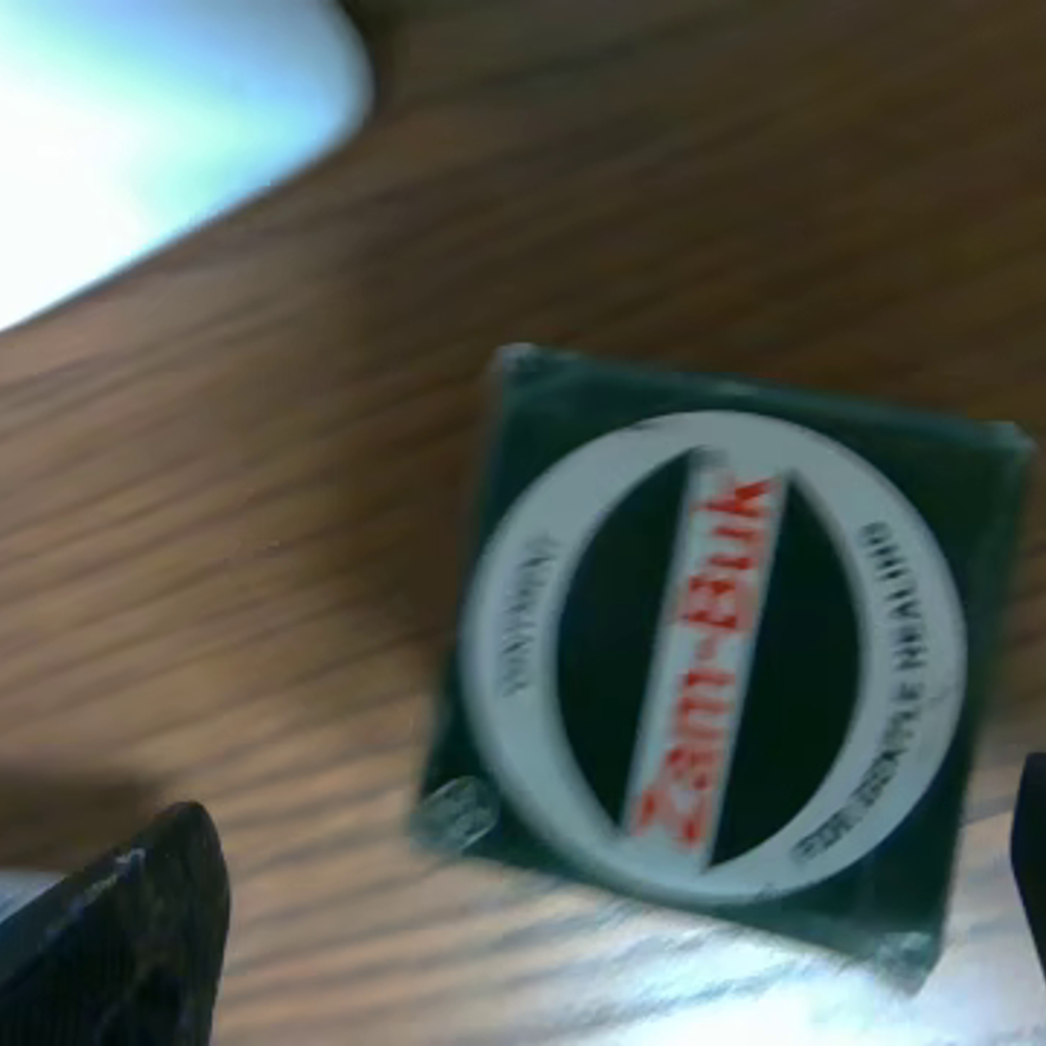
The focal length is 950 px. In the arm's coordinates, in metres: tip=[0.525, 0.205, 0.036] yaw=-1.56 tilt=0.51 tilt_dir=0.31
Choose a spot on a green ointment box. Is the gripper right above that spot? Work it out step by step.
Green ointment box: at (716, 692)
Going straight down, the gripper lands at: (602, 834)
Gap right in the picture ≈ 0.012 m
Gap up in the picture ≈ 0.016 m
Picture right, in the arm's axes = (cos(yaw), sin(yaw)) = (cos(-1.56), sin(-1.56)) = (0.011, -1.000)
Picture up, in the arm's axes = (-sin(yaw), cos(yaw)) = (1.000, 0.011)
Move = gap right · picture right + gap up · picture up = 0.012 · (0.011, -1.000) + 0.016 · (1.000, 0.011) = (0.016, -0.012) m
Target = tip + move = (0.525, 0.205) + (0.016, -0.012) = (0.541, 0.193) m
Length of the move = √(0.016² + (-0.012)²) = 0.02000 m
Lined up (within 0.02 m)? 0.02000 ≥ 0.02, so no
